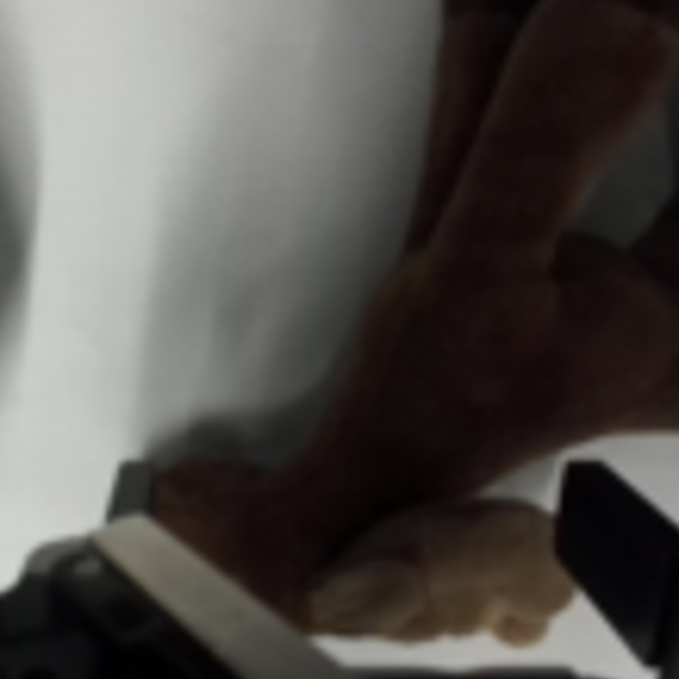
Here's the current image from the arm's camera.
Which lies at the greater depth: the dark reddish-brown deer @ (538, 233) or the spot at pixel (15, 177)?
spot at pixel (15, 177)

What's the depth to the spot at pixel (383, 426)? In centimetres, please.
17.4

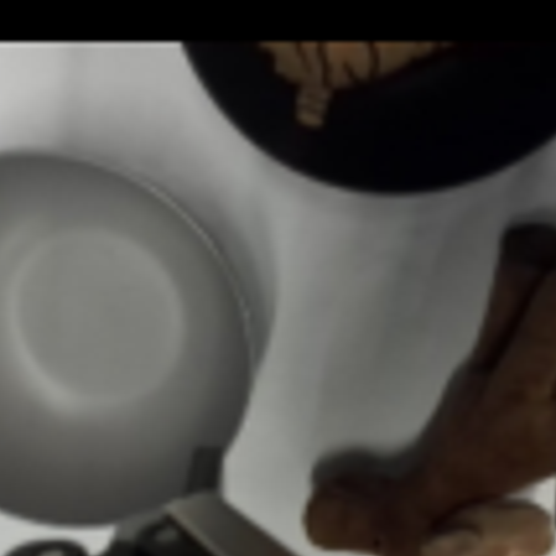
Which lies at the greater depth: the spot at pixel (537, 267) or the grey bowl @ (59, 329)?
grey bowl @ (59, 329)

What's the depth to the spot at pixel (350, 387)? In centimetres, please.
32.9

